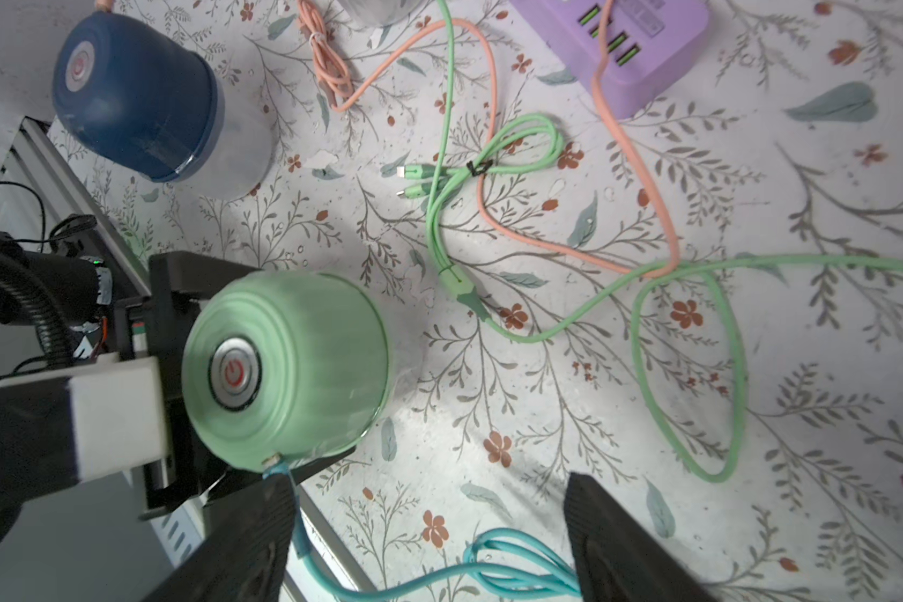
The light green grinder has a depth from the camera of 131 millimetres.
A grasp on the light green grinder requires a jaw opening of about 86 millimetres.
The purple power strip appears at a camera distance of 179 millimetres.
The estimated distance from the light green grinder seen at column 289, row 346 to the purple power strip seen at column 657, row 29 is 222 millimetres.
